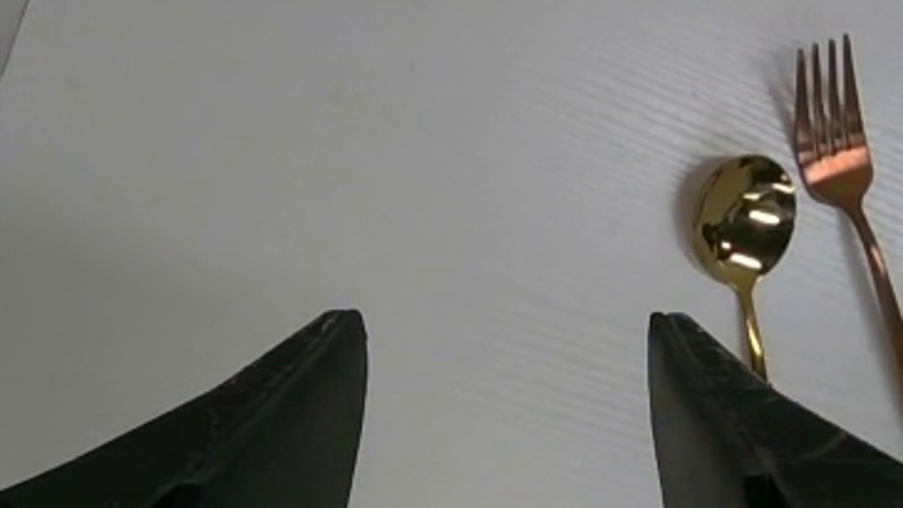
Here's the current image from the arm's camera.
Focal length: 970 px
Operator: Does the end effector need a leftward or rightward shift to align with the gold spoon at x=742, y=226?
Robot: Right
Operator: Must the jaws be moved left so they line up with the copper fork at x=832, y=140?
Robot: No
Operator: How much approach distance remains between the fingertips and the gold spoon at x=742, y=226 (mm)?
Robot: 127 millimeters
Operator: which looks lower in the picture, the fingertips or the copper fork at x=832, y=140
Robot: The fingertips
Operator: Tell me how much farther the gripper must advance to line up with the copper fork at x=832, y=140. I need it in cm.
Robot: 16.2 centimeters
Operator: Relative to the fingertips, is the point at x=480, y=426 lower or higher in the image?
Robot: Lower
